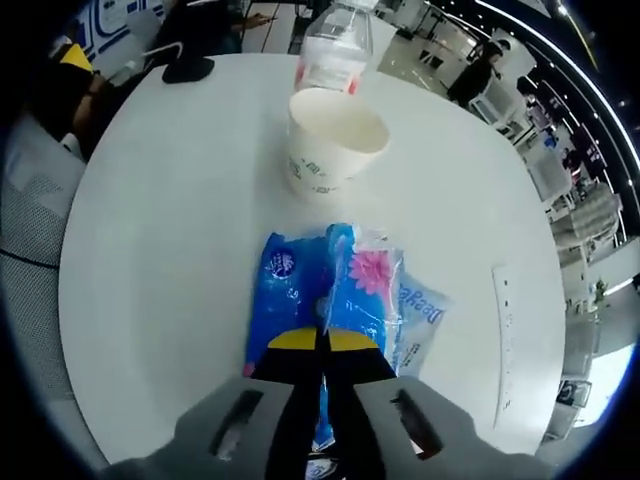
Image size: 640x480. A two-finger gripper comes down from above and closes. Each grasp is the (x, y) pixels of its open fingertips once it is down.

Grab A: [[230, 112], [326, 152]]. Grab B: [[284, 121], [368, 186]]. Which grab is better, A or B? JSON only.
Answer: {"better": "B", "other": "finger_hits_object"}

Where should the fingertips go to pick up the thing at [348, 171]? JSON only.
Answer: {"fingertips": [[276, 126], [380, 166]]}

